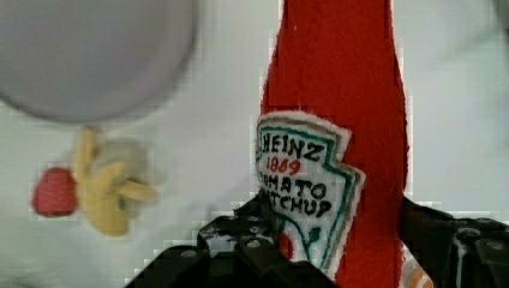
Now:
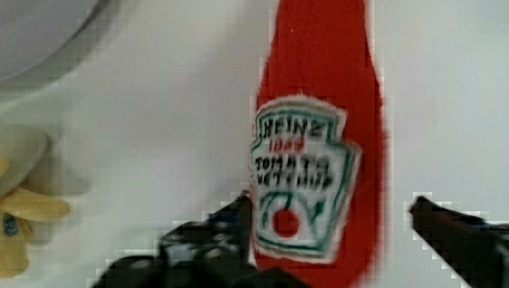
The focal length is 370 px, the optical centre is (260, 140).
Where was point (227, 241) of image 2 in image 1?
on the gripper
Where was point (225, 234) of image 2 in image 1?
on the gripper
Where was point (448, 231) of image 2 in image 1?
on the gripper
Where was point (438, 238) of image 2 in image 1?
on the gripper
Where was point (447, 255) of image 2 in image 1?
on the gripper
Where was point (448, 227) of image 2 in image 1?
on the gripper
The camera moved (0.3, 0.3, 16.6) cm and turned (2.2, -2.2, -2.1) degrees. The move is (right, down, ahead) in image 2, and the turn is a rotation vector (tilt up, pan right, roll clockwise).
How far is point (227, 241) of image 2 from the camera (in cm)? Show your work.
Same point in image 1: it moves with the camera, so can't triangulate
Depth ≈ 11.3 cm
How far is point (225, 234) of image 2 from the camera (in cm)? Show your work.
Same point in image 1: it moves with the camera, so can't triangulate
Depth ≈ 11.7 cm
